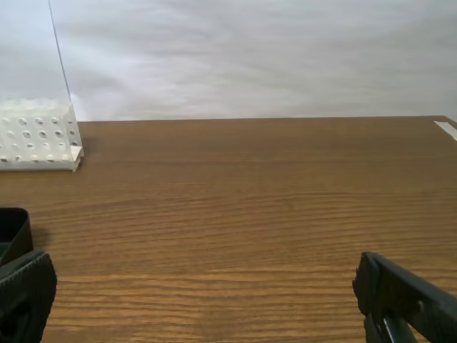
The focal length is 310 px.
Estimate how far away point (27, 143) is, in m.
0.436
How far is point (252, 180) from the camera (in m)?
0.446
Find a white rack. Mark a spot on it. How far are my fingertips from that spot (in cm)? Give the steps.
Where the fingertips would meet: pixel (207, 267), depth ≈ 9.8 cm
White rack: pixel (9, 134), depth ≈ 42.7 cm
Forward = object depth - fingertip depth = 42.7 - 9.8 = 32.9 cm
Right of the fingertips ≈ -27.2 cm
Down from the fingertips ≈ -8.4 cm
Distance = sqrt(forward^2 + right^2 + down^2) = sqrt(32.9^2 + (-27.2)^2 + (-8.4)^2) = 43.5 cm
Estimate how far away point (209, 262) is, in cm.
31.9
